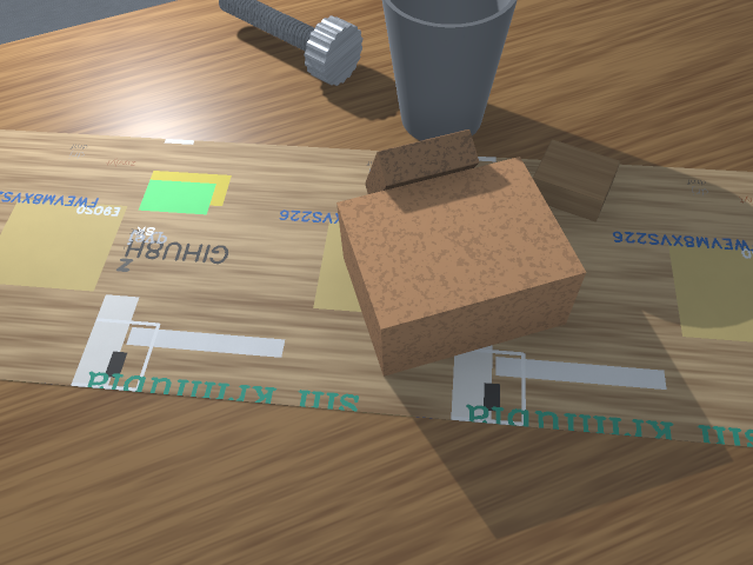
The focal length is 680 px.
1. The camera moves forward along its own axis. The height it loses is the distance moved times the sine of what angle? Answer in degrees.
56 deg.
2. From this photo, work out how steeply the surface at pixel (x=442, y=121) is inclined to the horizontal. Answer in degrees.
83 deg.
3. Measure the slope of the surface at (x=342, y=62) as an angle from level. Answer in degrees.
90 deg.
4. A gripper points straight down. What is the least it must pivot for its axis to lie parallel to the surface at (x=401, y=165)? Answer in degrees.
61 deg.
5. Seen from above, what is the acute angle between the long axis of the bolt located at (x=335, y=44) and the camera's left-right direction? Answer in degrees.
38 deg.
